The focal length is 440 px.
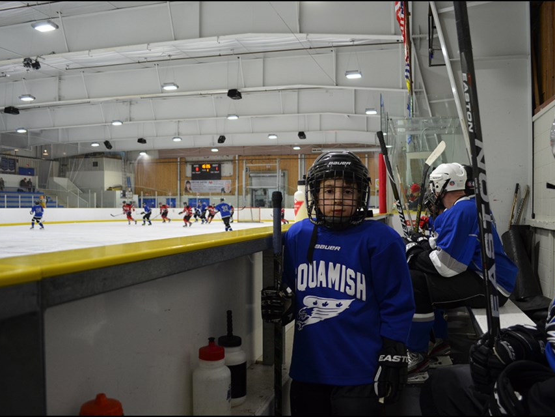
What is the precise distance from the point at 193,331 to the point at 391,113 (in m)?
6.59

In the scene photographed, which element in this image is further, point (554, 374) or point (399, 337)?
point (399, 337)

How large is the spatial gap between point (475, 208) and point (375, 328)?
134 centimetres

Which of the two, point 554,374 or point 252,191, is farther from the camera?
point 252,191

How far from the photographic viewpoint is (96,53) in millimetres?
9961

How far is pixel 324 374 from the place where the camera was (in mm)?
1339

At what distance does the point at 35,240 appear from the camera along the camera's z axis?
7.01m

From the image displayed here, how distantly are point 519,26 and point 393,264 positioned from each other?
4914mm

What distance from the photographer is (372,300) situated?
1382mm

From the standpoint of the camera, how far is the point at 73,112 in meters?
17.3

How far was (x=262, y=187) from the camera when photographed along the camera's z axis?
19742 mm

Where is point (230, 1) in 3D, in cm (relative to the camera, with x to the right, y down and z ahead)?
(-87, -383, 818)

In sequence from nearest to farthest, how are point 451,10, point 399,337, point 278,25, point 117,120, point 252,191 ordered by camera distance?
point 399,337 < point 451,10 < point 278,25 < point 117,120 < point 252,191

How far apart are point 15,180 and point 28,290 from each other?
16373 mm

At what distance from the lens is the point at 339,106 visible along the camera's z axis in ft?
47.9

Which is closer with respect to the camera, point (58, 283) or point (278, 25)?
point (58, 283)

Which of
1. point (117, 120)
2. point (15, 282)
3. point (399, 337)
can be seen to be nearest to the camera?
point (15, 282)

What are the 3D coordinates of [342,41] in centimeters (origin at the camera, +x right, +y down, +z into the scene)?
(136, -350, 923)

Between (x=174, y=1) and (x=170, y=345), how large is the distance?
28.2 feet

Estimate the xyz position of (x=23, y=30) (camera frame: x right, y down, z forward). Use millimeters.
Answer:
(-5871, -4108, 10237)

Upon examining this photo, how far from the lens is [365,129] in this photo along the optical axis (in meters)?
17.2

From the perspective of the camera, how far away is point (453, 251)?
7.79 feet

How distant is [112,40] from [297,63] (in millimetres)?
4596
